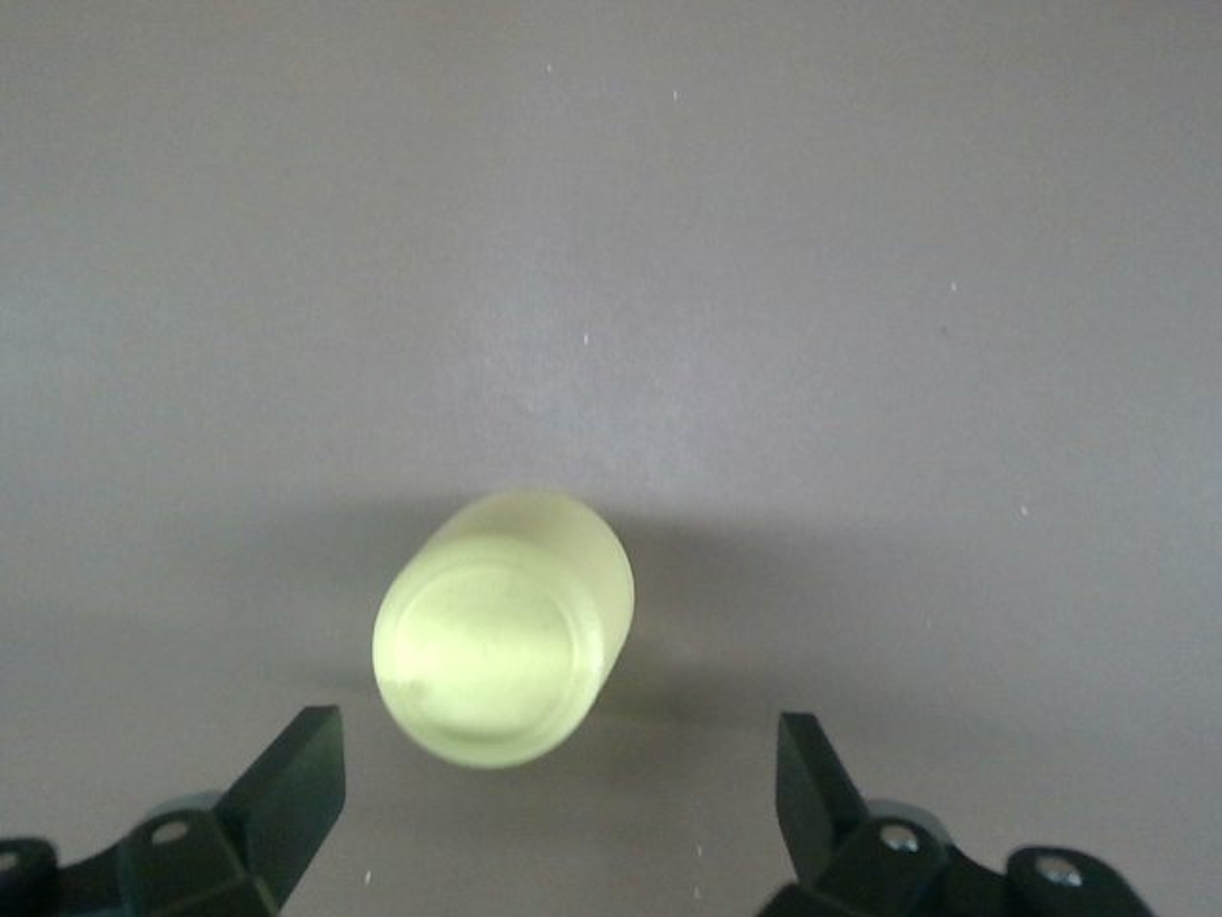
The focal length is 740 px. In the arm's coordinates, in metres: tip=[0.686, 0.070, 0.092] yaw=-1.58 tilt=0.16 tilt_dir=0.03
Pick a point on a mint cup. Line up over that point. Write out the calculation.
Mint cup: pixel (503, 621)
Spot straight below the gripper: (569, 720)
Offset right in the picture ≈ -0.014 m
Offset up in the picture ≈ 0.024 m
Picture right, in the arm's axes = (cos(yaw), sin(yaw)) = (cos(-1.58), sin(-1.58)) = (-0.009, -1.000)
Picture up, in the arm's axes = (-sin(yaw), cos(yaw)) = (1.000, -0.009)
Move = offset right × picture right + offset up × picture up = -0.014 × (-0.009, -1.000) + 0.024 × (1.000, -0.009) = (0.024, 0.014) m
Target = tip + move = (0.686, 0.070) + (0.024, 0.014) = (0.710, 0.084) m
Length of the move = √(0.024² + 0.014²) = 0.028 m
Lined up before moving (within 0.02 m)? 0.028 ≥ 0.02, so no
